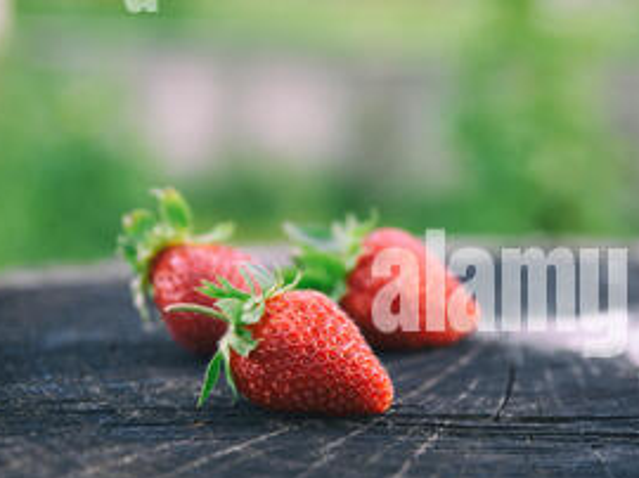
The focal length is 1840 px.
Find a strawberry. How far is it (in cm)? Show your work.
Location: (289, 349)
Edges: (169, 306), (391, 401)
Apparent size = √((391 - 169)² + (401 - 306)²) = 241 px
Real size ≈ 4.7 cm
Depth = focal length · real size / apparent size = 1840 · 4.7 / 241 = 35.9 cm
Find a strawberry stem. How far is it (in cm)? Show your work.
Location: (235, 318)
Edges: (197, 405), (259, 266)
Apparent size = √((259 - 197)² + (405 - 266)²) = 152 px
Real size ≈ 3.0 cm
Depth = focal length · real size / apparent size = 1840 · 3.0 / 152 = 36.3 cm
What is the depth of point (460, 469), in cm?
32.8
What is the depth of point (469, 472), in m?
0.327
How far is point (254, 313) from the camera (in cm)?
35.8
